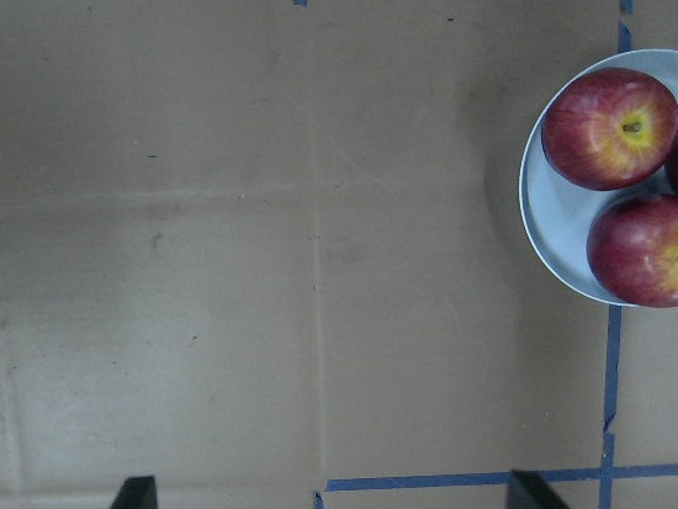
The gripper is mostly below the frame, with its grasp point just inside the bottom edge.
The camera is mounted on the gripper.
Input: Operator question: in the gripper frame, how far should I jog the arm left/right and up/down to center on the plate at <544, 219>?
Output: Move 18.0 cm to the right and 7.3 cm up.
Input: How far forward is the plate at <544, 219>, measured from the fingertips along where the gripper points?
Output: Roughly 27.8 cm.
